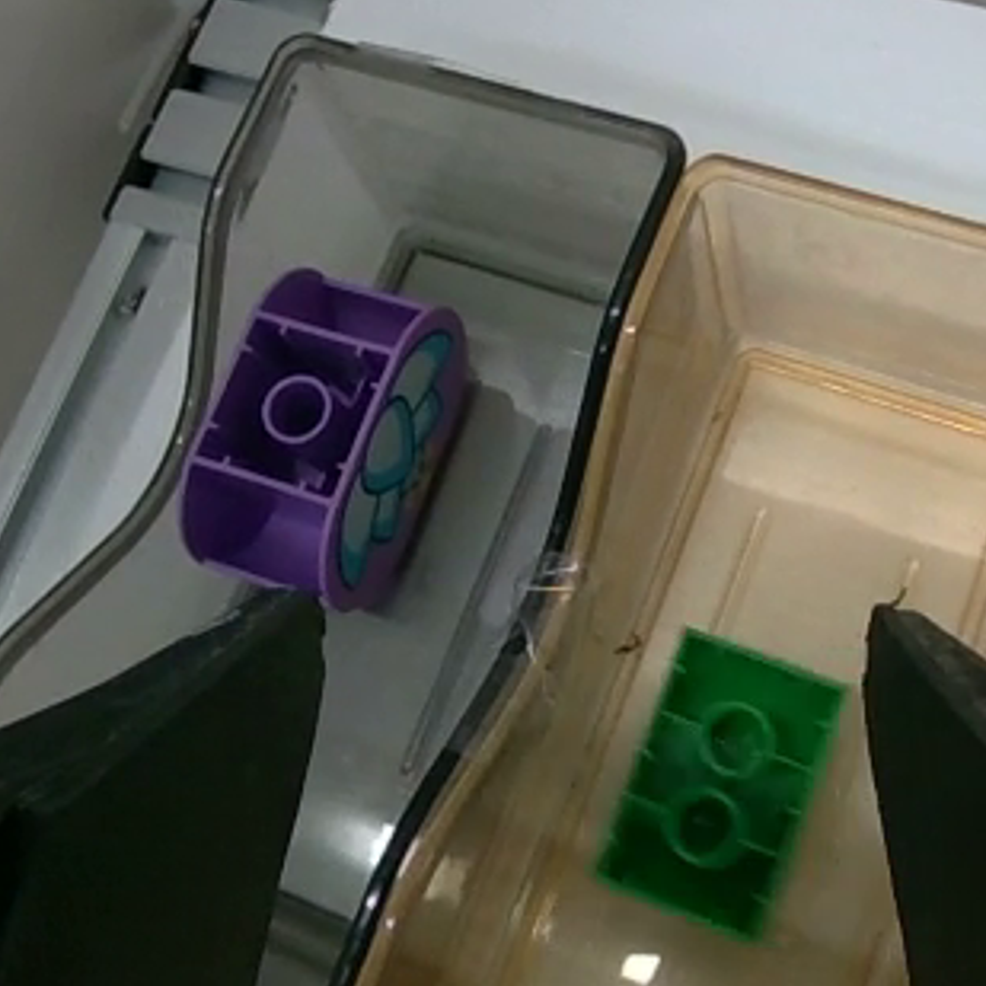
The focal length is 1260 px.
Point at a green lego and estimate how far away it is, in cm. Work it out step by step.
Location: (745, 722)
Opposite edges: (676, 907), (769, 659)
Apparent span = sqrt((769 - 676)^2 + (907 - 659)^2) = 265 px
Real span: about 4.8 cm
Distance = focal length * real span / apparent span = 1260 * 4.8 / 265 = 22.8 cm
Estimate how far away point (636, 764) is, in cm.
23.0
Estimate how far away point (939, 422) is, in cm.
25.8
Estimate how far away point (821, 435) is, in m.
0.261
